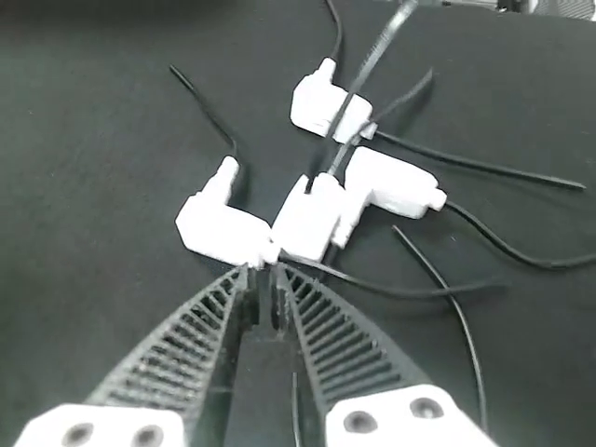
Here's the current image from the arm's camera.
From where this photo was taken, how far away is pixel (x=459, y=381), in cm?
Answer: About 20.8 centimetres.
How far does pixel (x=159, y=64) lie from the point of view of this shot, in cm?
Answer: About 33.2 centimetres.
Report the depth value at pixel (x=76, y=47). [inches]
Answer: About 13.6 inches.
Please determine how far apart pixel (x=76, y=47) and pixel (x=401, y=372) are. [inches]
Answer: About 14.5 inches.
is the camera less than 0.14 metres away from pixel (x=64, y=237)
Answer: No.
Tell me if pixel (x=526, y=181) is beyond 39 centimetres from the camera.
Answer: No.
